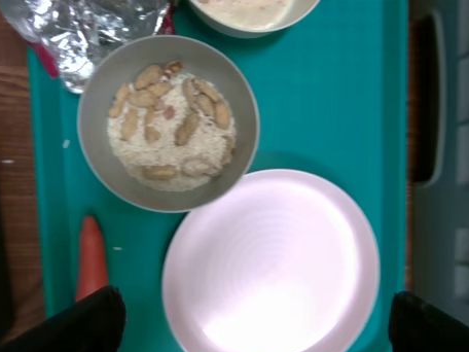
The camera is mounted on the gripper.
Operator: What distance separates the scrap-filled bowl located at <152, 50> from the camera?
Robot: 9.1 inches
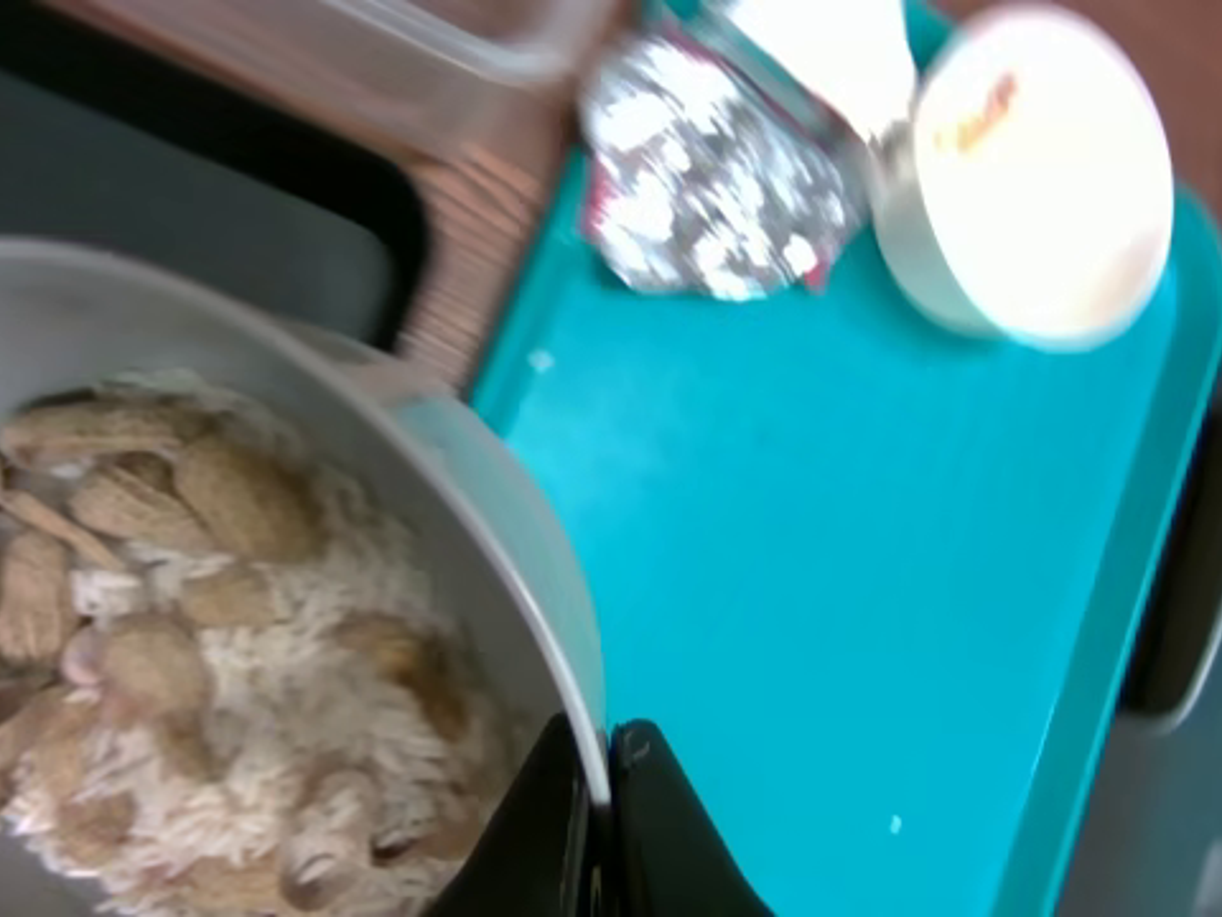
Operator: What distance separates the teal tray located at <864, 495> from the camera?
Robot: 12.9 inches
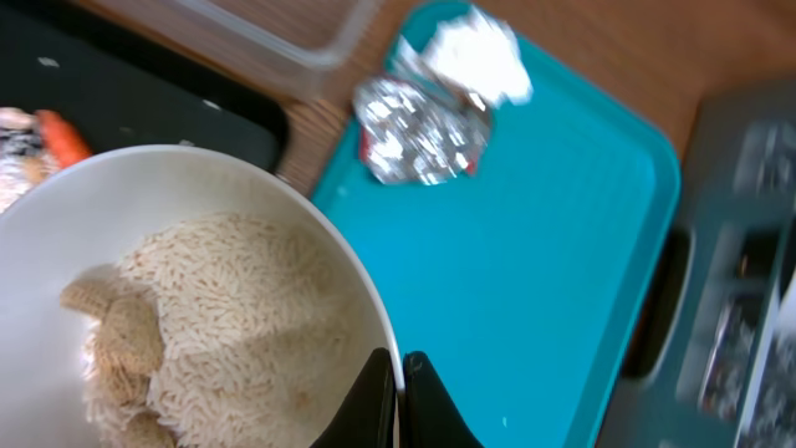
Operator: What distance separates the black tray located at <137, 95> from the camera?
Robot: 11.0 inches
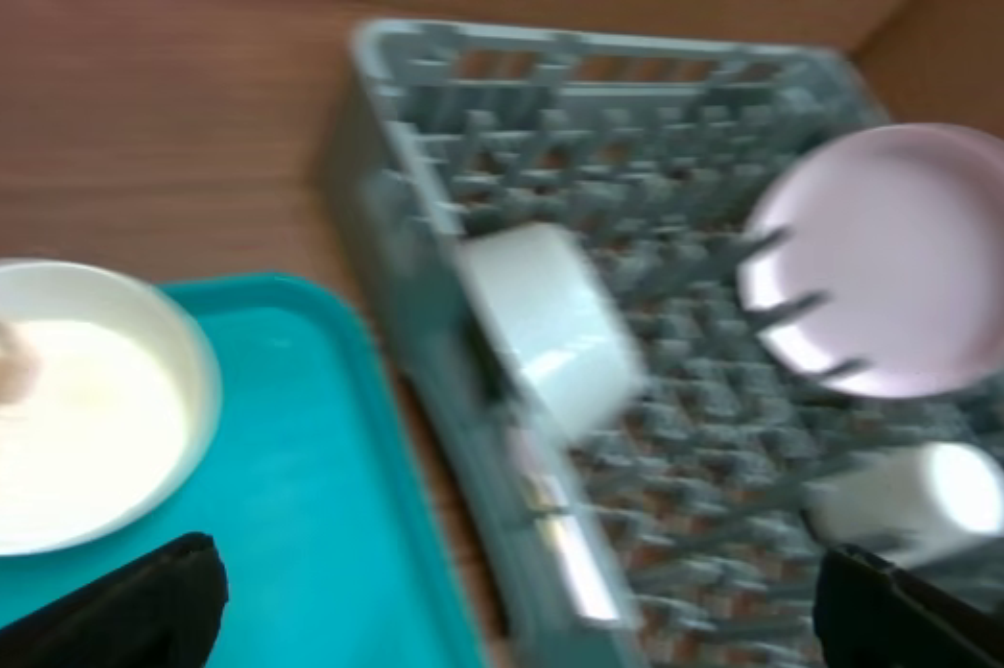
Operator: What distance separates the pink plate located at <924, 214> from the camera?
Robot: 16.8 inches
